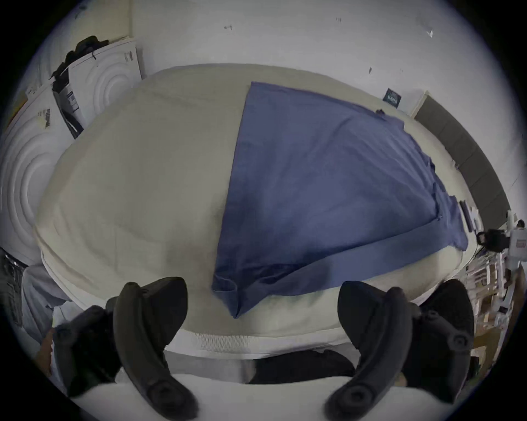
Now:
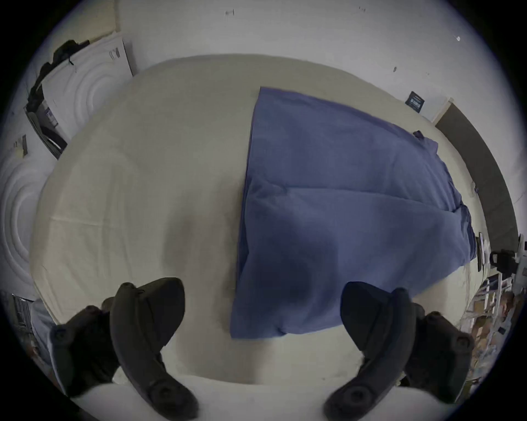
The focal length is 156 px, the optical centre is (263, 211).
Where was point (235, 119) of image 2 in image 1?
[237, 97]
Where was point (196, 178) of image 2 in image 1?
[214, 119]
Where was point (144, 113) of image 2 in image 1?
[169, 96]
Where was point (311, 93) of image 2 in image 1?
[290, 86]
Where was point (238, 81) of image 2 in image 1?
[238, 80]
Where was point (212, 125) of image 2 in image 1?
[223, 99]
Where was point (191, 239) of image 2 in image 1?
[211, 141]
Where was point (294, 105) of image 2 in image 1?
[276, 91]
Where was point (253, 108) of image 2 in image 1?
[249, 92]
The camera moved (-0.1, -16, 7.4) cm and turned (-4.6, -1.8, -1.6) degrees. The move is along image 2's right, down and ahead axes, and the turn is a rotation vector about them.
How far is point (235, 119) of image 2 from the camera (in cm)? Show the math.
In image 1: (237, 97)
Lens distortion: too large to triangulate
Estimated depth ~ 21.5 cm
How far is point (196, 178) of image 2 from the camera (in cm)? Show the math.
In image 1: (214, 119)
Lens distortion: too large to triangulate
Estimated depth ~ 16.9 cm
